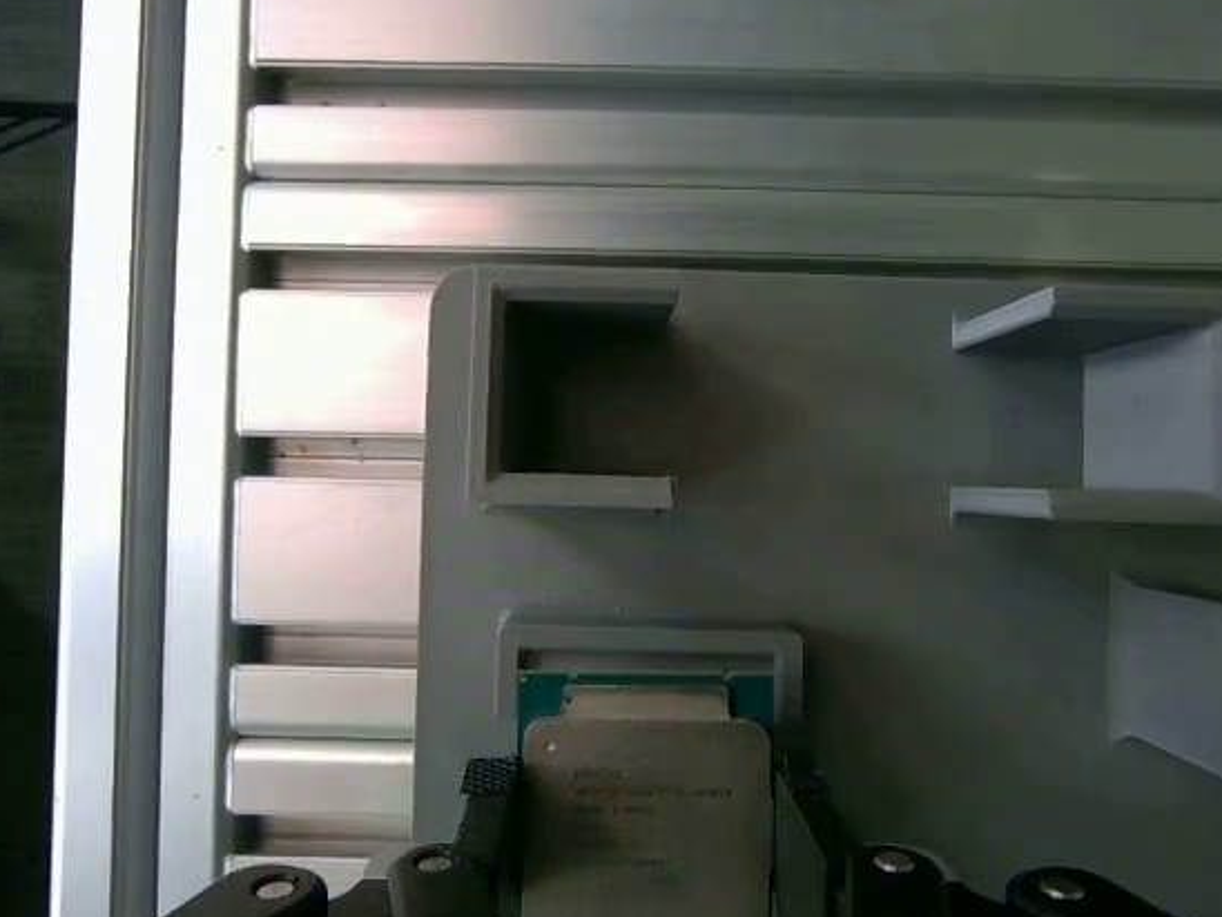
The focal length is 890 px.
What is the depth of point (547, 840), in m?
0.148
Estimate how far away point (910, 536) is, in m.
0.180
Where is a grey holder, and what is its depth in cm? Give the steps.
Location: (1158, 400)
Edge pixels: (1100, 520), (1103, 288)
Span in pixels = √((1103 − 1100)² + (520 − 288)²) = 232 px
Physical span ≈ 3.8 cm
Depth = focal length × physical span ÷ span in pixels = 890 × 3.8 ÷ 232 = 14.6 cm
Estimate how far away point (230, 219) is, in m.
0.189
